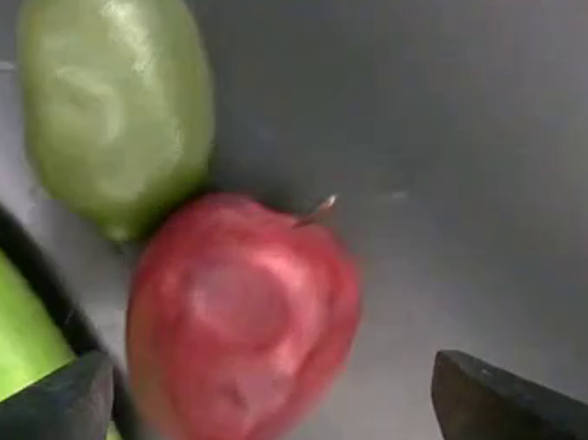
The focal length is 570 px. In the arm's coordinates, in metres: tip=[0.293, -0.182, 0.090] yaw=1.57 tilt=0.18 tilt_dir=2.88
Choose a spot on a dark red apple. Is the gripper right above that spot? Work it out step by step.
Dark red apple: at (240, 321)
Where the gripper would land: (266, 325)
Gap right in the image: about -0.007 m
Gap up in the image: about 0.001 m
Image right, in the arm's axes = (cos(yaw), sin(yaw)) = (cos(1.57), sin(1.57)) = (0.001, 1.000)
Image up, in the arm's axes = (-sin(yaw), cos(yaw)) = (-1.000, 0.001)
Move = gap right * image right + gap up * image up = -0.007 * (0.001, 1.000) + 0.001 * (-1.000, 0.001) = (-0.001, -0.007) m
Goal = tip + move = (0.293, -0.182) + (-0.001, -0.007) = (0.292, -0.189) m
Length of the move = sqrt((-0.001)^2 + (-0.007)^2) = 0.007 m
Lined up (within 0.02 m)? 0.007 < 0.02, so yes
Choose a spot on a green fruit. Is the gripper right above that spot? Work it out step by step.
Green fruit: at (115, 90)
Where the gripper would land: (266, 325)
Gap right in the image: about -0.039 m
Gap up in the image: about 0.060 m
Image right, in the arm's axes = (cos(yaw), sin(yaw)) = (cos(1.57), sin(1.57)) = (0.001, 1.000)
Image up, in the arm's axes = (-sin(yaw), cos(yaw)) = (-1.000, 0.001)
Move = gap right * image right + gap up * image up = -0.039 * (0.001, 1.000) + 0.060 * (-1.000, 0.001) = (-0.060, -0.039) m
Goal = tip + move = (0.293, -0.182) + (-0.060, -0.039) = (0.233, -0.221) m
Length of the move = sqrt((-0.060)^2 + (-0.039)^2) = 0.072 m
Lined up (within 0.02 m)? 0.072 >= 0.02, so no
